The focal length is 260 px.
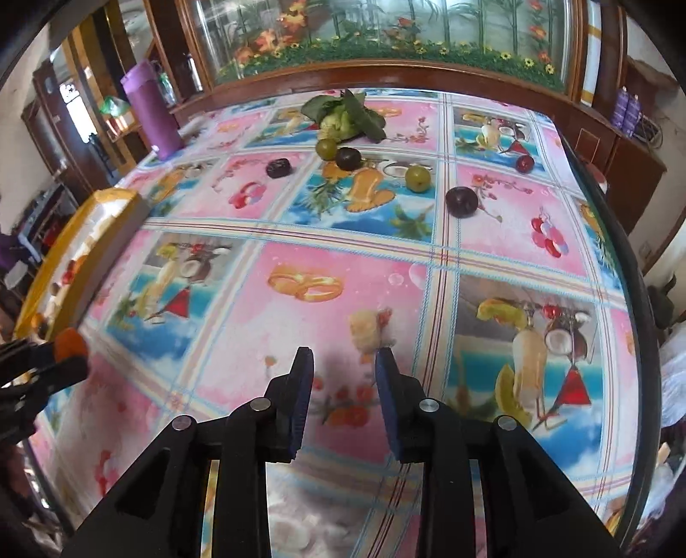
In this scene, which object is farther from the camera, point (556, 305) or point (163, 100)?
point (163, 100)

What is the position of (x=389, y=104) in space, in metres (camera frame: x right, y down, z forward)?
(0.072, -0.270, 0.319)

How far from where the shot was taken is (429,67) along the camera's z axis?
0.730 m

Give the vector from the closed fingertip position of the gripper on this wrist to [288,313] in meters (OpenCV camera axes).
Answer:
(-0.035, -0.020, 0.036)

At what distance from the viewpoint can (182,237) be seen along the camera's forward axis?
228mm

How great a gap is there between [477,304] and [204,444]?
160 millimetres

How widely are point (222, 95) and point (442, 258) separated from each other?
4.866ft

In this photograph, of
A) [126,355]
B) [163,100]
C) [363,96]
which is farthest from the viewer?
[163,100]

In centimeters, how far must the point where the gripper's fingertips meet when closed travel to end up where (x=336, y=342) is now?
2.2

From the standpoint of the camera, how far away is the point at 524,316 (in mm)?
140

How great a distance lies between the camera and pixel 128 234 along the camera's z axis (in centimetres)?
24.2

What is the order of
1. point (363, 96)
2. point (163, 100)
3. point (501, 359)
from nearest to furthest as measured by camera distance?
point (501, 359) → point (363, 96) → point (163, 100)

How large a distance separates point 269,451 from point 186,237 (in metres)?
0.230

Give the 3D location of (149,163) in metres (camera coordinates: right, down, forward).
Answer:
(-0.402, -0.258, 0.401)

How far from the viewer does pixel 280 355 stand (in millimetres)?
150

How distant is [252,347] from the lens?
0.155 meters

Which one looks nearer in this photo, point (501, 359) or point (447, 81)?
point (501, 359)

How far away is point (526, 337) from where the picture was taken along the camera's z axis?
13.2 centimetres

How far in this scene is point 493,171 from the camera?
23.0 cm

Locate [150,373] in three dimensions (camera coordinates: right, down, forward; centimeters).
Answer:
(-14.2, 6.5, 15.1)

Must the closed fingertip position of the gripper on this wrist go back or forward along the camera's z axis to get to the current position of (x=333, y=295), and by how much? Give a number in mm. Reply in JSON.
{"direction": "forward", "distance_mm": 39}

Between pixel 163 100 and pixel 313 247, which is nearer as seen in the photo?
pixel 313 247

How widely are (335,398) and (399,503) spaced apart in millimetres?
68

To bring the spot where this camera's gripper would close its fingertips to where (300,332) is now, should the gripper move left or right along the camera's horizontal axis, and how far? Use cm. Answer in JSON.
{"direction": "left", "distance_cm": 2.6}

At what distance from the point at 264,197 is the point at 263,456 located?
0.229 m

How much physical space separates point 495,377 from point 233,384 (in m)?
0.154

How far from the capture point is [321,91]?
377 mm
